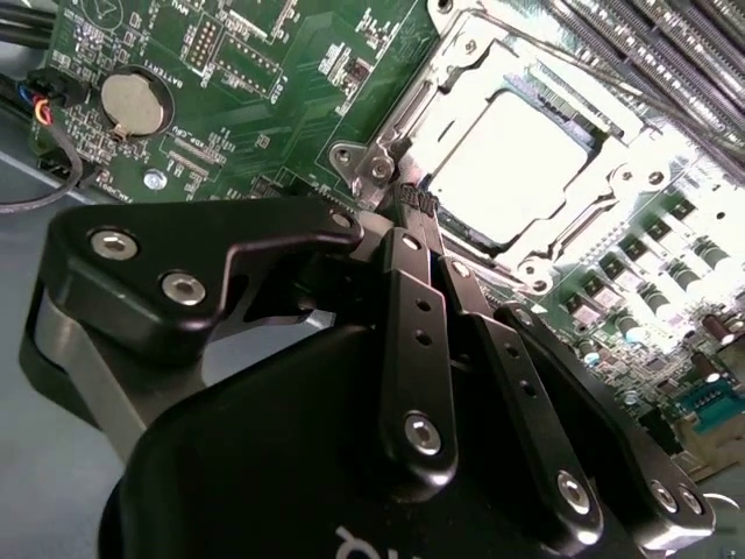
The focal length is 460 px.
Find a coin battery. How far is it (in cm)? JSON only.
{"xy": [135, 104], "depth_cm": 14.7}
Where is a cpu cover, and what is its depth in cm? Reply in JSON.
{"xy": [611, 191], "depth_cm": 16.0}
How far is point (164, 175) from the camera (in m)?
0.17
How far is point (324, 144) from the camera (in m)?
0.16
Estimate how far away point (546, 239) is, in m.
0.17
